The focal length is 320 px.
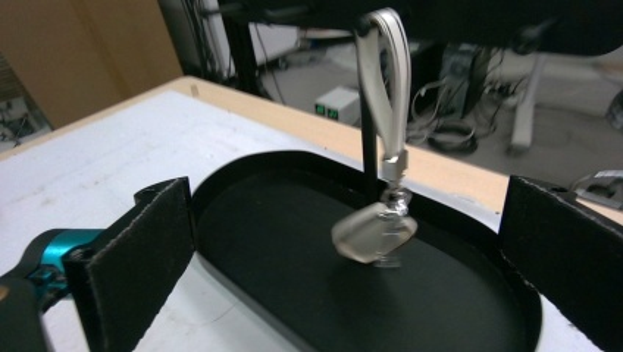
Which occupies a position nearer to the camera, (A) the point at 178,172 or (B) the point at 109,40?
(A) the point at 178,172

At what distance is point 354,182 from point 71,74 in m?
1.886

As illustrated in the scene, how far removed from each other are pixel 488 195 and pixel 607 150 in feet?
4.783

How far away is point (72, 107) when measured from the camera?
1.673 metres

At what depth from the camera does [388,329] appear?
22.0cm

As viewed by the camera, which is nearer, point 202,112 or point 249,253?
point 249,253

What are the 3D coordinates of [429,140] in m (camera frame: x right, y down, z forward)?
(0.575, -0.172, 1.548)

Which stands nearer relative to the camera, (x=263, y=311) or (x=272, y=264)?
(x=263, y=311)

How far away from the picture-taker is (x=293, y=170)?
1.179 feet

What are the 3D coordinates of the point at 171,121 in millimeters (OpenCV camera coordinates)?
(-224, -87, 510)

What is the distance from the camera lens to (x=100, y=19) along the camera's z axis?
161.5 cm

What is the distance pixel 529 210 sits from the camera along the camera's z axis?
3.19 inches

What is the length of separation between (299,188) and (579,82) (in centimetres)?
219.0

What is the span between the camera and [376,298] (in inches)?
9.41

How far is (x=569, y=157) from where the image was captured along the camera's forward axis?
4.345ft

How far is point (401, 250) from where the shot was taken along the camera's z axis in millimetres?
270

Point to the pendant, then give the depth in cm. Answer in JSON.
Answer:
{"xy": [373, 236], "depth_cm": 23.2}

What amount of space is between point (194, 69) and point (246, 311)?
2.218m
